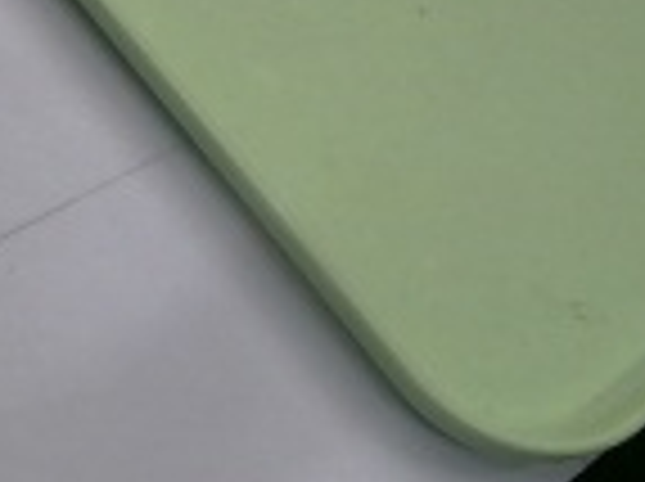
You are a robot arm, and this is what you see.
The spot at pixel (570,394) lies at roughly 21.2 centimeters from the camera.
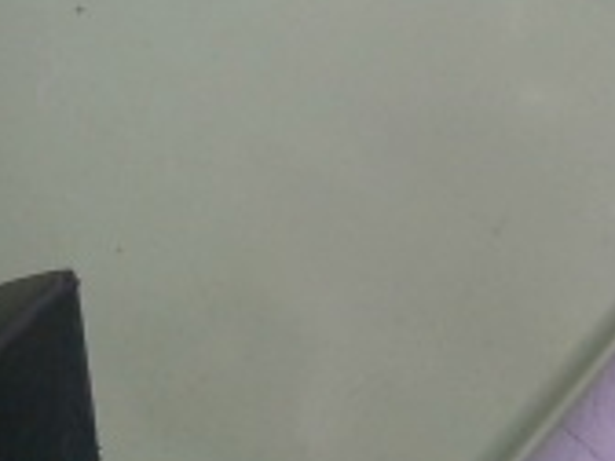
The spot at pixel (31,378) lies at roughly 8.1 centimeters from the camera.
